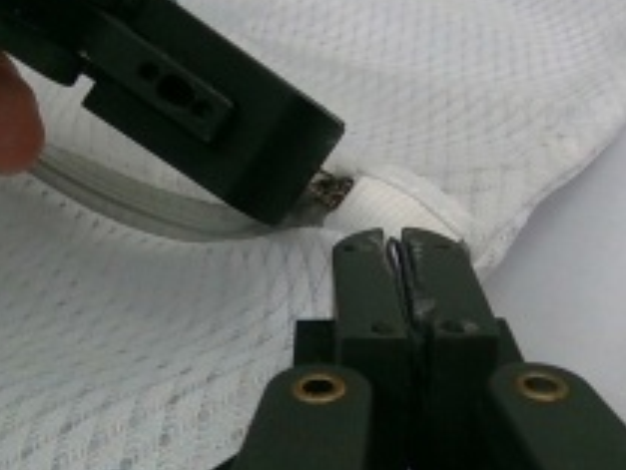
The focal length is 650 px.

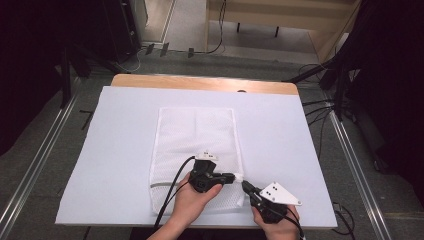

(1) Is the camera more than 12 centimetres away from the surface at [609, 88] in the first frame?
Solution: Yep
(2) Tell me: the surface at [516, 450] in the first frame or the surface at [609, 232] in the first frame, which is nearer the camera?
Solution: The surface at [516, 450] in the first frame
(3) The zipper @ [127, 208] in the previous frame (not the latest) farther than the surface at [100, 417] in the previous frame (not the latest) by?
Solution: 5 centimetres
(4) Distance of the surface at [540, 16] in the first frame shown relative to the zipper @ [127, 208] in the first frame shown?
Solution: 19 centimetres
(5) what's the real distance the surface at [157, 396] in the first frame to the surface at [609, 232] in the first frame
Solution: 13 centimetres
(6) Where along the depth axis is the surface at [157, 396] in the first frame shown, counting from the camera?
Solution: 14 centimetres
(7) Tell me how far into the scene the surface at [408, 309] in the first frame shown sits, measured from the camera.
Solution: 8 centimetres
